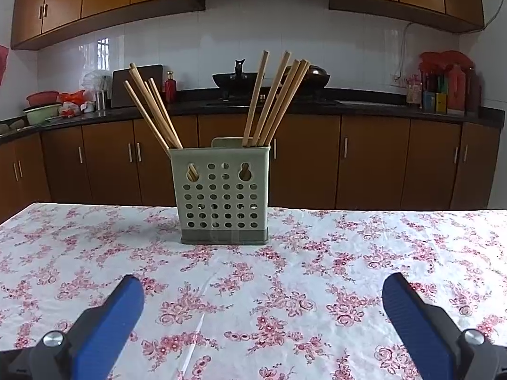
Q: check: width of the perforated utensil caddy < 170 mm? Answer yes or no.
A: Yes
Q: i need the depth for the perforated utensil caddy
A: About 391 mm from the camera.
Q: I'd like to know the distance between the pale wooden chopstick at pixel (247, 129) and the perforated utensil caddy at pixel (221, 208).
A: 113 mm or so.
